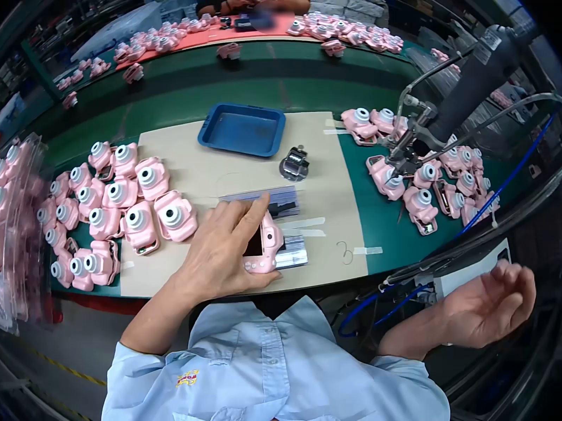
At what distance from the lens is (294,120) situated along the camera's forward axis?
1.433 ft

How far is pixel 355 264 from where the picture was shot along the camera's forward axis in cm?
34.9

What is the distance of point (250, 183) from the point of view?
38.3 cm

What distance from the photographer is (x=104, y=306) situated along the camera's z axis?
21.10 inches

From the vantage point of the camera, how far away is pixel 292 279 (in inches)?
13.18

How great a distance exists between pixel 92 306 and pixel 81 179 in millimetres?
551

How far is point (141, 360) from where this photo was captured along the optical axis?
193 mm

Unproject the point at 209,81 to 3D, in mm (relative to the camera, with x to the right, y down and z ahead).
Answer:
(-194, -366, 502)

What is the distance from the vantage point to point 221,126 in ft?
1.349

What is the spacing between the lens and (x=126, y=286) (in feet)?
0.976

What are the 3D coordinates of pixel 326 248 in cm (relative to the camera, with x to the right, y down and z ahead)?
(7.7, 6.4, 35.5)

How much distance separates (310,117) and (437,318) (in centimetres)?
43.5

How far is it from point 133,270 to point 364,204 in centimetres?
44.2

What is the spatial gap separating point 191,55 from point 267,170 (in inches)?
20.09

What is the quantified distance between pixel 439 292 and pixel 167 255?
0.653 metres

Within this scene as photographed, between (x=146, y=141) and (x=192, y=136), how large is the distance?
0.113 meters

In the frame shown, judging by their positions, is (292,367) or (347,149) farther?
(347,149)

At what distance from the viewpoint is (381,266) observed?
13.84 inches

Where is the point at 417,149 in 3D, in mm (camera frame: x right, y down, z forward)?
(168, -76, 220)

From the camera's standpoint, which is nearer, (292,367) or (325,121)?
(292,367)
